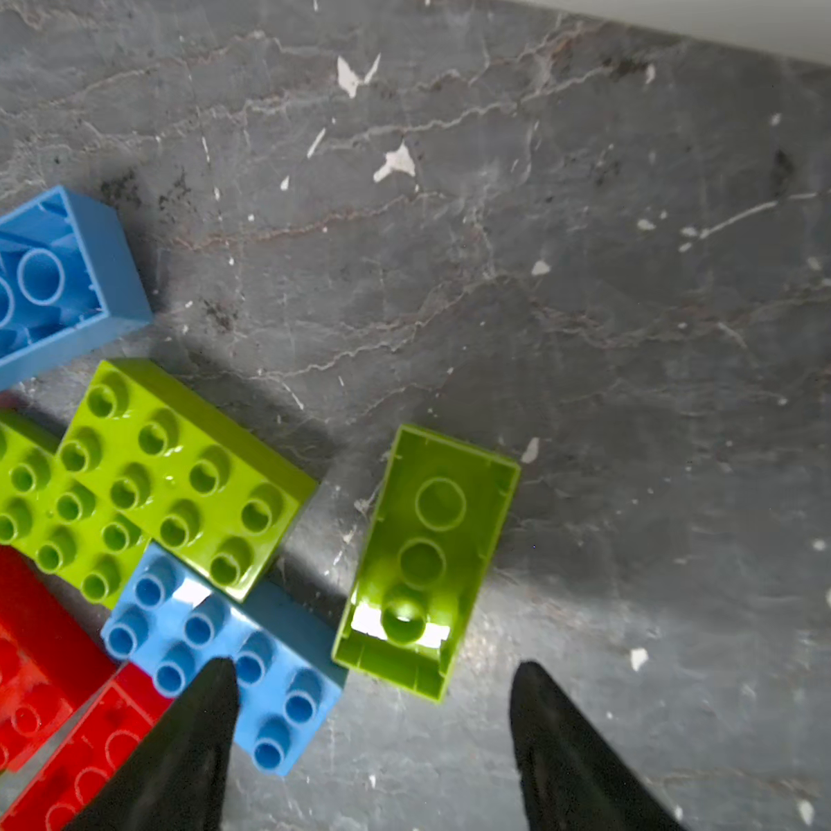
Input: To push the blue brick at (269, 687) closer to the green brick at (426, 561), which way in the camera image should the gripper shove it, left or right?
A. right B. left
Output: A
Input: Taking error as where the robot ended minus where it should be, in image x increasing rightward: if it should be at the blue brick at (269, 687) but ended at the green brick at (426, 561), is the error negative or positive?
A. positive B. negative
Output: A
